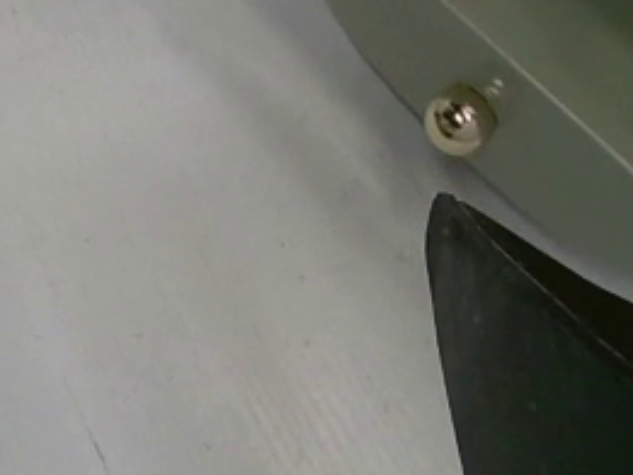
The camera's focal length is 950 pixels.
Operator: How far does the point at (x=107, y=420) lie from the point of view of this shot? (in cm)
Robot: 33.2cm from the camera.
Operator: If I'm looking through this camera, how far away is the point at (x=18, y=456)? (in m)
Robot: Approximately 0.325m.
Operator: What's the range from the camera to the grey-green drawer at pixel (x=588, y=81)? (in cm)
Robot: Estimated at 37.5cm.
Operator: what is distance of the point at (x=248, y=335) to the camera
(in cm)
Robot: It's about 34.5cm away.
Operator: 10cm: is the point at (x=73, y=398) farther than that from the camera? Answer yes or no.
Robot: Yes.
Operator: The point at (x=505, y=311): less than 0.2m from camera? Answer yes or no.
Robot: Yes.
